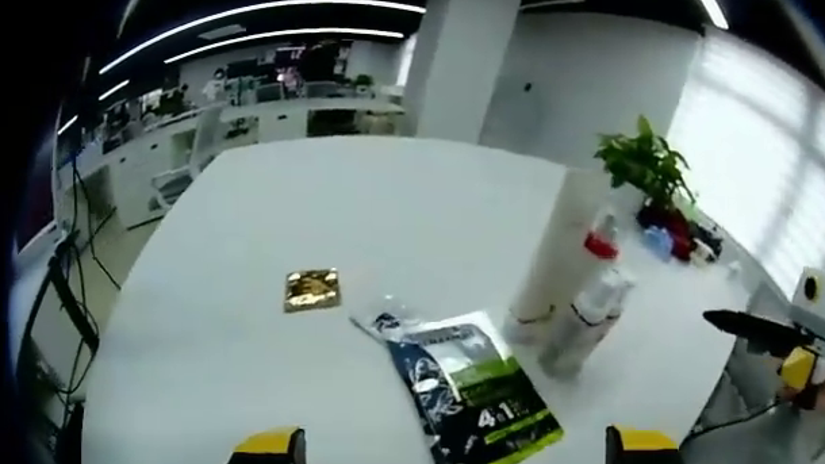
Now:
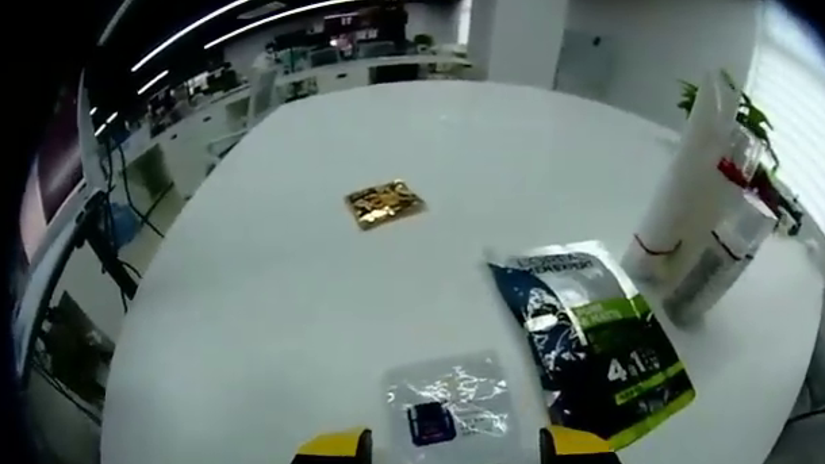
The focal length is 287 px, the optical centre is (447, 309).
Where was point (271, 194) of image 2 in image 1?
[215, 263]
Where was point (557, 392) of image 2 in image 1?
[437, 437]
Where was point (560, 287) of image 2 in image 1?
[442, 356]
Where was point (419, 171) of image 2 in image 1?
[338, 250]
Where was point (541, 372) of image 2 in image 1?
[424, 423]
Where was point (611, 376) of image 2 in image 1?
[481, 423]
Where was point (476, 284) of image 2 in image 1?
[377, 357]
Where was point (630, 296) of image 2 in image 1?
[505, 358]
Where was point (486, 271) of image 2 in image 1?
[384, 345]
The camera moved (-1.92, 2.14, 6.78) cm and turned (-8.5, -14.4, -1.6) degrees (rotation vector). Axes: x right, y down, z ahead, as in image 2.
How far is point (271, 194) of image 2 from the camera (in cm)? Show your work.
Match in image 1: (215, 263)
Lens distortion: too large to triangulate
Depth by eye ≈ 27.6 cm
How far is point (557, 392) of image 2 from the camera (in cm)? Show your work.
Match in image 1: (437, 437)
Lens distortion: too large to triangulate
Depth by eye ≈ 14.8 cm
